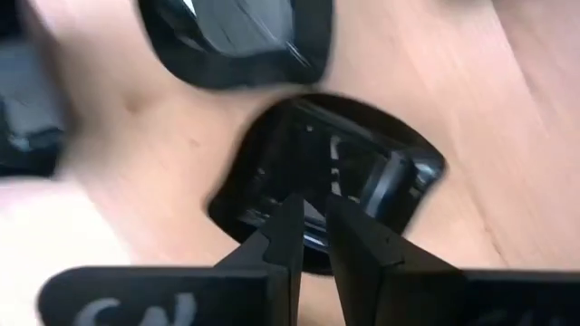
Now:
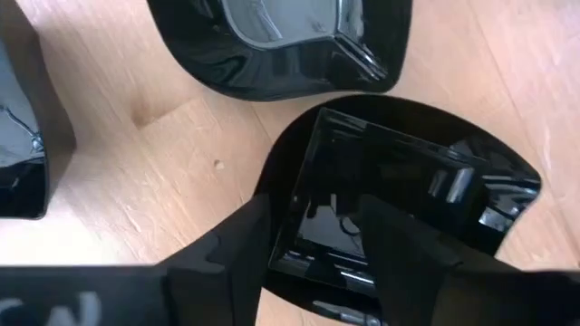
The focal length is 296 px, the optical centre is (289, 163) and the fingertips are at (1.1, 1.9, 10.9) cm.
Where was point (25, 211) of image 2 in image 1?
[44, 172]
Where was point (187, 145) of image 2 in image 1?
[172, 131]
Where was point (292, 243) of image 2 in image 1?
[257, 202]
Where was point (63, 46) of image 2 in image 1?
[77, 52]
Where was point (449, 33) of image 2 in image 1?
[374, 39]
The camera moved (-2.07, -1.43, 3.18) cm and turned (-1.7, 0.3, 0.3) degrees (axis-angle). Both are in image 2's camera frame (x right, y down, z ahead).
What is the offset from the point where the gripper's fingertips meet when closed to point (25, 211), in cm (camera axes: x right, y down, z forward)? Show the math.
Match in image 1: (44, 172)
Lens distortion: small
With the camera's turn undone = (44, 172) rotated by (1.7, -0.3, -0.3) degrees = (42, 165)
Parallax in y = 165 - 211 = -46 px
Pixels from centre = 165 - 163 = 2 px
Depth = (focal length * move down - pixels from centre * move ahead) / parallax = (296 * (-1.43) - 2 * 3.18) / (-46) = (-423.28 - 6.36) / (-46) = -429.64 / (-46) = 9.3 cm
Right of the camera = (x - centre x) * depth / focal length = (25 - 289) * 9.3 / 296 = -8.3 cm
Down from the camera = (y - centre y) * depth / focal length = (211 - 163) * 9.3 / 296 = 1.5 cm
Offset = (right, down, depth) - fingertips = (-8.3, 1.5, 9.3) - (1.1, 1.9, 10.9) = (-9.4, -0.4, -1.6) cm
Would closing now pinch that exact spot? no
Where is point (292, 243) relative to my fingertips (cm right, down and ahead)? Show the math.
Match in image 1: (257, 202)
Lens distortion: small
With the camera's turn undone = (257, 202) rotated by (1.7, -0.3, -0.3) degrees = (256, 193)
Parallax in y = 193 - 243 = -50 px
Pixels from centre = 193 - 163 = 30 px
Depth = (focal length * move down - pixels from centre * move ahead) / parallax = (296 * (-1.43) - 30 * 3.18) / (-50) = (-423.28 - 95.4) / (-50) = -518.68 / (-50) = 10.4 cm
Right of the camera = (x - centre x) * depth / focal length = (292 - 289) * 10.4 / 296 = 0.1 cm
Down from the camera = (y - centre y) * depth / focal length = (243 - 163) * 10.4 / 296 = 2.8 cm
Offset = (right, down, depth) - fingertips = (0.1, 2.8, 10.4) - (1.1, 1.9, 10.9) = (-1.0, 0.9, -0.5) cm
Would closing now pinch that exact spot? yes
